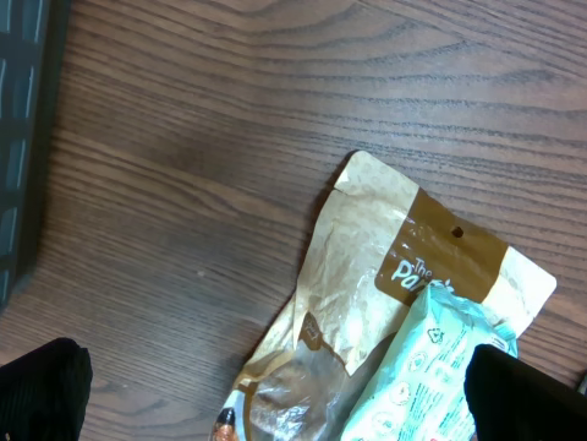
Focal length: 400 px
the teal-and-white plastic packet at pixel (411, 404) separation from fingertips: 16 cm
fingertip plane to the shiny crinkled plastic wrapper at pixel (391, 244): 12 cm
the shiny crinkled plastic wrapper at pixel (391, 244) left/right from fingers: right: 7 cm
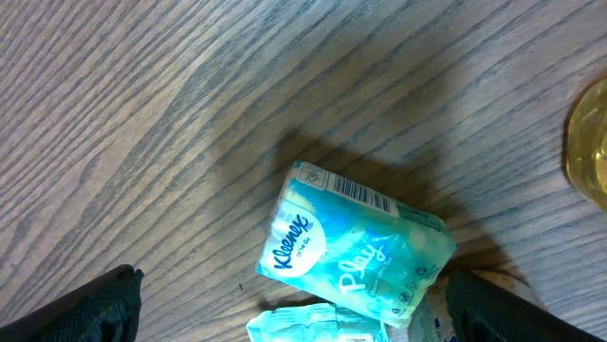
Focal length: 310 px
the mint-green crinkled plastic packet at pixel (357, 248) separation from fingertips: 4 cm
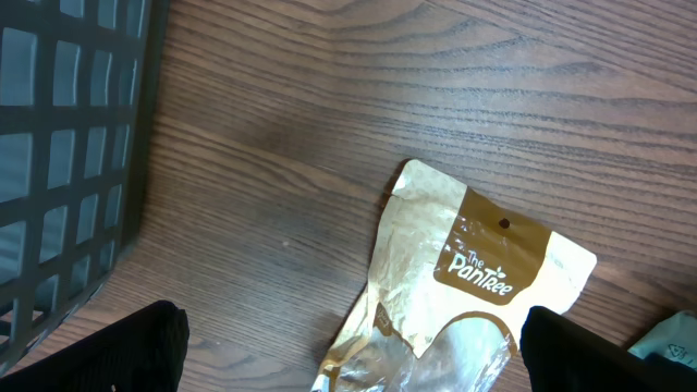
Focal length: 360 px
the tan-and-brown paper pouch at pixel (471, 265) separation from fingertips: 15 cm
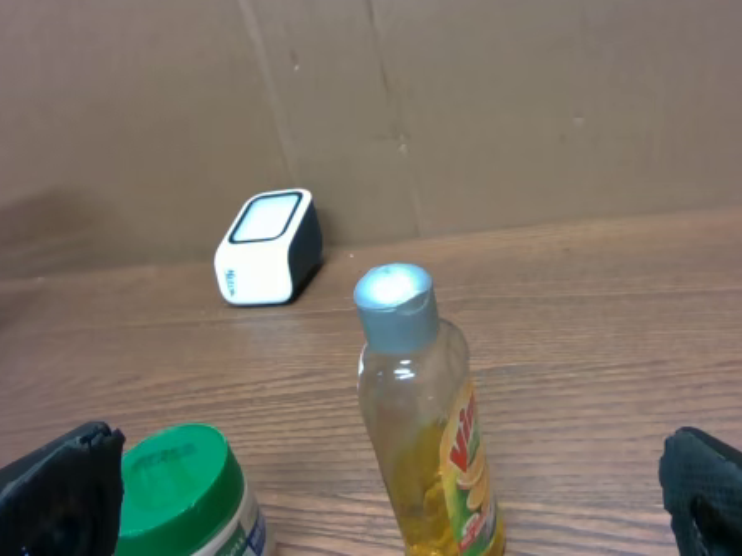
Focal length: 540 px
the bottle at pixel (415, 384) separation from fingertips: 12 cm
